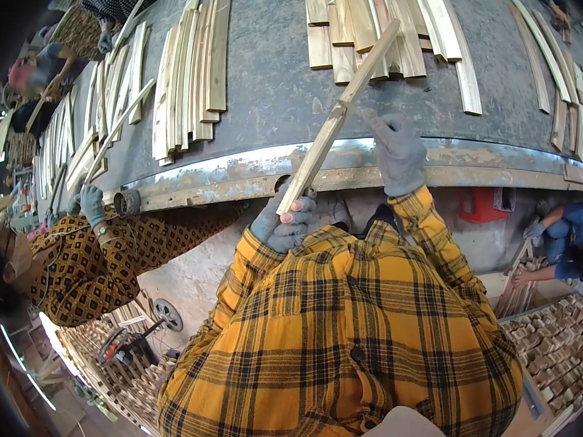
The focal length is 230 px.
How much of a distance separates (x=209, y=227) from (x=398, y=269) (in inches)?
37.36

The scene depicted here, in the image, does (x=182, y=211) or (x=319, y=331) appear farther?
(x=182, y=211)

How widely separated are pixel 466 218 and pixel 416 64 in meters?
1.077

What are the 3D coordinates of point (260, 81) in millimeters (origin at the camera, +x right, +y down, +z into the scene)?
(-79, -325, 456)

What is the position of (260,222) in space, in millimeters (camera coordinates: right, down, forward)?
(-44, 6, 319)

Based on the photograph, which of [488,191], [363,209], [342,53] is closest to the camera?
[342,53]

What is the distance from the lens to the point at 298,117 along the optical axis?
45.4 centimetres

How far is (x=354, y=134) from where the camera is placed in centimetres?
43.2

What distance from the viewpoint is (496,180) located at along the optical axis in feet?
1.184

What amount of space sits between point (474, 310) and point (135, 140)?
2.976 ft

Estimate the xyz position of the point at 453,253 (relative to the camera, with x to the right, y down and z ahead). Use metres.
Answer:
(0.259, 0.055, 0.289)

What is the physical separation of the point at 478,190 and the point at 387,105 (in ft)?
2.666

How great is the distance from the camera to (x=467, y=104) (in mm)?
330

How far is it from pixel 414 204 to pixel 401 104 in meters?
0.251

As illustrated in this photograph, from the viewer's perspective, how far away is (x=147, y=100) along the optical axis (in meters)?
0.532

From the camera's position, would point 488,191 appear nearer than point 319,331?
No

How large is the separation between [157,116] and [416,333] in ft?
2.260

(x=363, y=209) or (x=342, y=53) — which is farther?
(x=363, y=209)

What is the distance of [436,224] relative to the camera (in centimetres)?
29.5

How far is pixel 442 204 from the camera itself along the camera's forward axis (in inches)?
45.61

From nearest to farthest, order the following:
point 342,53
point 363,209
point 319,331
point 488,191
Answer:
point 319,331 → point 342,53 → point 488,191 → point 363,209

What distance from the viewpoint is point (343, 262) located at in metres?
0.221

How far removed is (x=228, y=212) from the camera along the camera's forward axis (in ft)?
4.051
